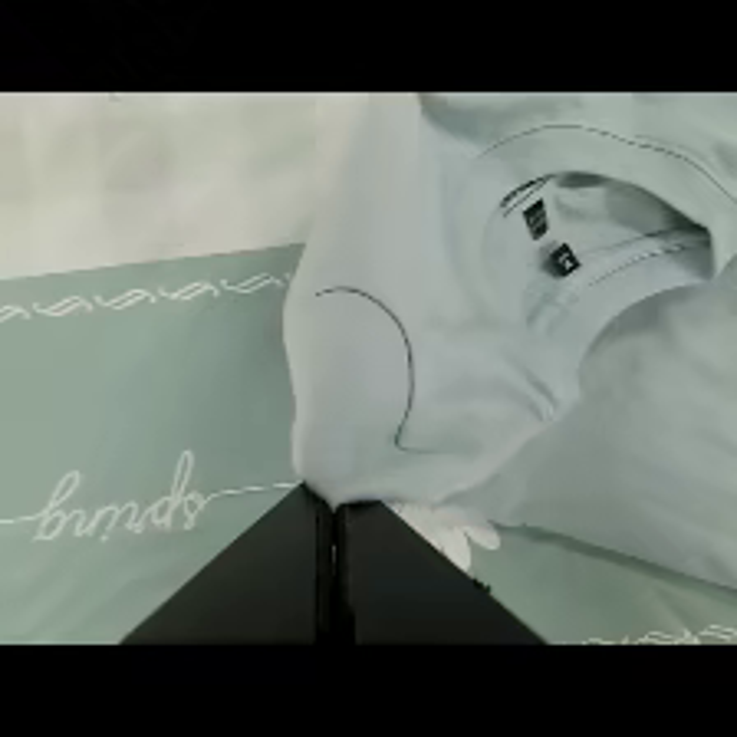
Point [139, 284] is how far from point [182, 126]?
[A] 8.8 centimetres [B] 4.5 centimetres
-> [A] 8.8 centimetres
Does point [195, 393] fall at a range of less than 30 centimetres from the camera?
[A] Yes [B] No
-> [B] No
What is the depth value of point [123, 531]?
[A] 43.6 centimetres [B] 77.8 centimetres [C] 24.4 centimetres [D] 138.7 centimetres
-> [A] 43.6 centimetres
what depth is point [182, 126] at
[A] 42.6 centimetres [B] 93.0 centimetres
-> [A] 42.6 centimetres
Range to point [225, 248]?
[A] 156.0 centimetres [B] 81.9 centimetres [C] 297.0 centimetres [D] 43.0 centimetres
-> [D] 43.0 centimetres
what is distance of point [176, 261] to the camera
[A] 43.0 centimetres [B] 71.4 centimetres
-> [A] 43.0 centimetres
